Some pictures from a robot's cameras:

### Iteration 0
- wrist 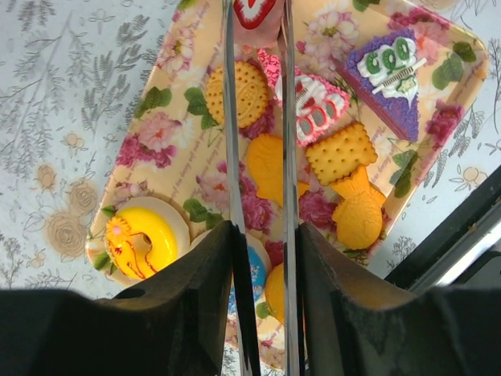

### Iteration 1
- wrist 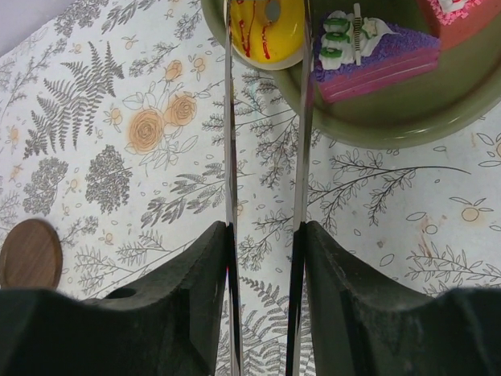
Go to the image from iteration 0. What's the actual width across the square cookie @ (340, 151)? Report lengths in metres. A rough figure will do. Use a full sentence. The physical width of the square cookie @ (340, 151) comes out to 0.03 metres.
